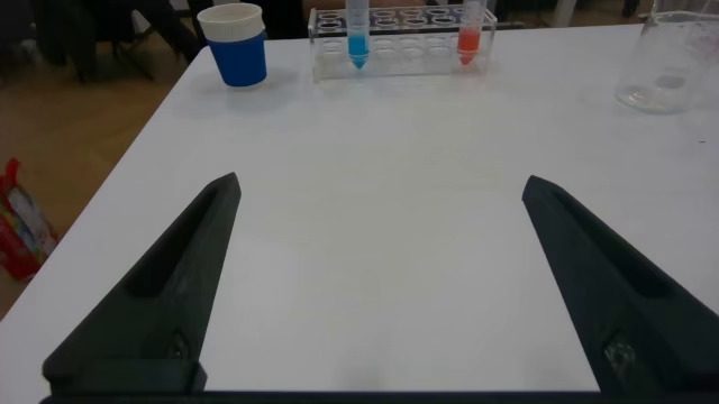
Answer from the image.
Can you tell how far point x=422, y=125 is from the camera?
Options: 40.6 centimetres | 56.9 centimetres

40.6 centimetres

Which lies at a shorter distance from the camera: point x=249, y=370 or point x=502, y=279?
Options: point x=502, y=279 | point x=249, y=370

point x=249, y=370

Looking at this photo, is point x=20, y=373 or point x=591, y=40 farther from where the picture was taken?
Options: point x=20, y=373 | point x=591, y=40

point x=591, y=40

Quick one: point x=39, y=67 or point x=434, y=378, which is farther out from the camera?
Options: point x=39, y=67 | point x=434, y=378

point x=39, y=67

Tell me how far it is between point x=422, y=125 and point x=591, y=40.
Options: 39.3 centimetres | 19.6 centimetres | 9.7 centimetres

39.3 centimetres

Let me check the distance from point x=39, y=67 to point x=502, y=279.
Options: 174.3 centimetres | 302.2 centimetres

302.2 centimetres

